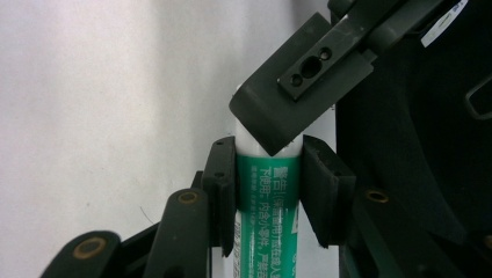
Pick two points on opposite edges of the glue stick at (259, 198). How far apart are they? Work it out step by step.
Real size: about 2.0 cm
Edge pixels: (239, 198), (297, 199)
Size in pixels = sqrt((297 - 239)^2 + (199 - 198)^2) = 58 px
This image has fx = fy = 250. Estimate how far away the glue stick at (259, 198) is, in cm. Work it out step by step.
Distance = focal length * real size / size in pixels = 250 * 2.0 / 58 = 8.6 cm
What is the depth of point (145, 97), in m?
0.134
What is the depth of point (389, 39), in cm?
6.1
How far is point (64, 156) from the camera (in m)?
0.124
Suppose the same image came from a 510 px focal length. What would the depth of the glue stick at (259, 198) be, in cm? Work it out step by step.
Distance = focal length * real size / size in pixels = 510 * 2.0 / 58 = 17.6 cm
